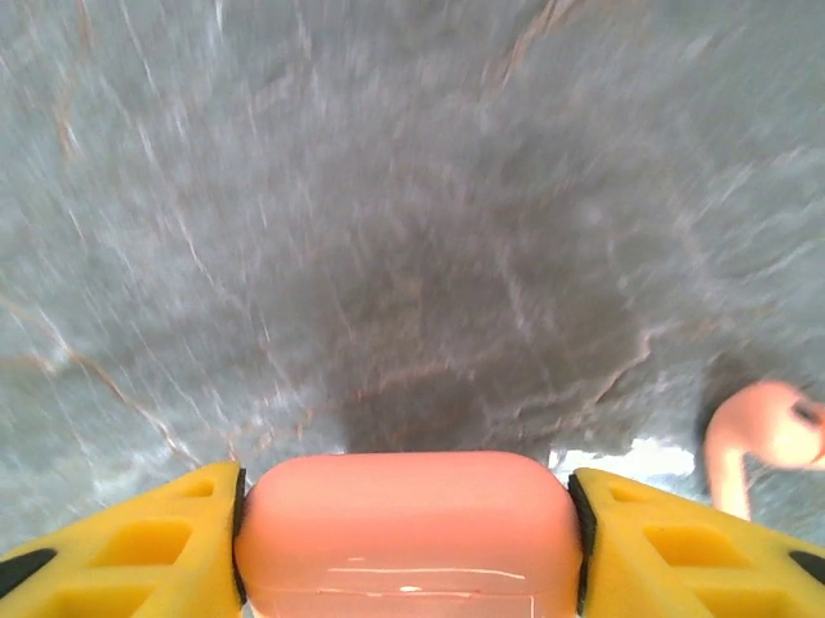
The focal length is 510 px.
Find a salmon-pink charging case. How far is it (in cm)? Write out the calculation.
Location: (440, 534)
Endpoints: (239, 534), (578, 534)
Apparent span = 578 - 239 = 339 px
Actual span ≈ 5.3 cm
Depth = focal length × actual span / apparent span = 510 × 5.3 / 339 = 8.0 cm
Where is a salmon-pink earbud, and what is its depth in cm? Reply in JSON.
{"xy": [768, 421], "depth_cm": 9.2}
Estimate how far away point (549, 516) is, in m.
0.077
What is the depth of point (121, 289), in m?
0.121
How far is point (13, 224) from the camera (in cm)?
12.2
